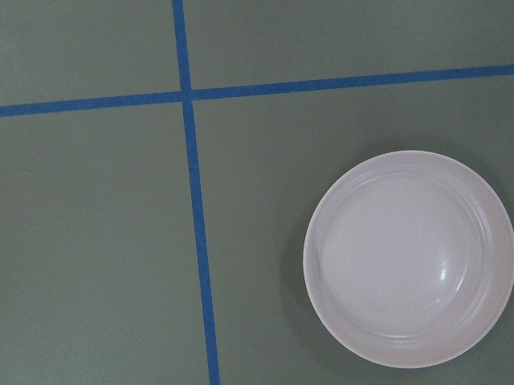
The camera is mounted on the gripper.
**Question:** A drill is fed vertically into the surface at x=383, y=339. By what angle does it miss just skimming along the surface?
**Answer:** 62 degrees

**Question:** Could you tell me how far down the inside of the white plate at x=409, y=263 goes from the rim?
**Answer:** 1.9 centimeters

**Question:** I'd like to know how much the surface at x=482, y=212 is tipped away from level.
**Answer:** 27 degrees

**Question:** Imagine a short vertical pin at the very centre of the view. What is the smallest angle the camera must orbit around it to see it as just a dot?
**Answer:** 3 degrees

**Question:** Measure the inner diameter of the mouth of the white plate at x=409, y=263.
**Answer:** 19.4 centimeters

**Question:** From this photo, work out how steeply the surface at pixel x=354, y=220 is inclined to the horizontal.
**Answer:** 4 degrees

